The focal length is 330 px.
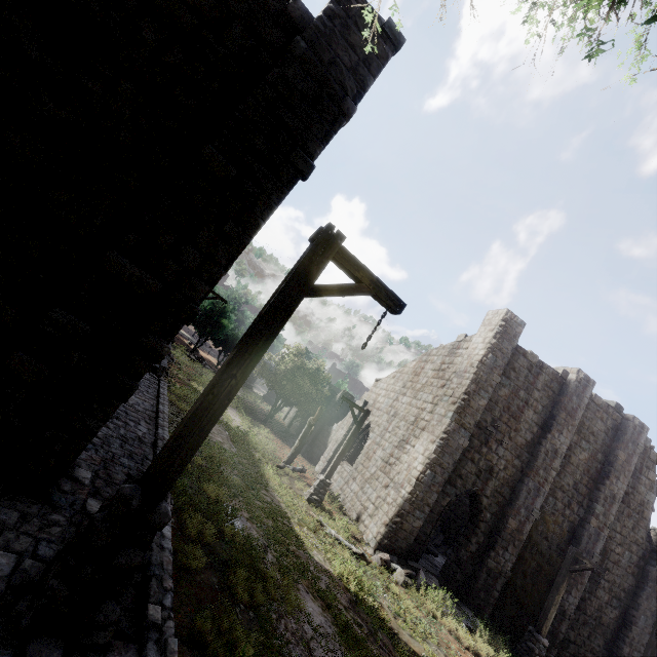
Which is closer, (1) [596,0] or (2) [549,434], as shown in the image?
(1) [596,0]

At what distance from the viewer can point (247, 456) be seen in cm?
1467

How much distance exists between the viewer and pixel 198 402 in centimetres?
353

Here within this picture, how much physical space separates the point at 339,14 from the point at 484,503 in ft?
58.5

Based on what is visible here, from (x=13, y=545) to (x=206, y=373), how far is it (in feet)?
115

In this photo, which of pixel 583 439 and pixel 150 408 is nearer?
pixel 150 408

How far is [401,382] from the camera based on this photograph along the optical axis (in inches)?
832

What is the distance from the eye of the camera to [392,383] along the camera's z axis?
72.7 feet

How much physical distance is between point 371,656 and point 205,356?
53371 mm

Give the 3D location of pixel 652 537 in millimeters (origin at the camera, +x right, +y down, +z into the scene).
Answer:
(17362, 11198, 17609)

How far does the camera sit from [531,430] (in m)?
16.0

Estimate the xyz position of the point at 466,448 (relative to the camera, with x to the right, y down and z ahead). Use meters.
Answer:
(6.35, 5.50, 15.10)

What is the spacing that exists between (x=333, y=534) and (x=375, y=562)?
6.13 feet

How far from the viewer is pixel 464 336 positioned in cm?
1792

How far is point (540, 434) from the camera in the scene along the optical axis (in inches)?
632

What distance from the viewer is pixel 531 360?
1622 centimetres

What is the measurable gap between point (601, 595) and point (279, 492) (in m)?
17.3

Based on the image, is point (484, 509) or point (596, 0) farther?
point (484, 509)

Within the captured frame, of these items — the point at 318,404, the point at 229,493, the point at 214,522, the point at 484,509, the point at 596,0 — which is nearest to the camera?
the point at 596,0

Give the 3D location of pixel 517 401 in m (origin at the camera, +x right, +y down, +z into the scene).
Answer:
(9.17, 3.55, 15.90)

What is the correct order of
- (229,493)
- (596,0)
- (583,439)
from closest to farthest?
(596,0), (229,493), (583,439)

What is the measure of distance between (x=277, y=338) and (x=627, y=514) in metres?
63.8

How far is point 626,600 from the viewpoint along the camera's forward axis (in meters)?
16.8
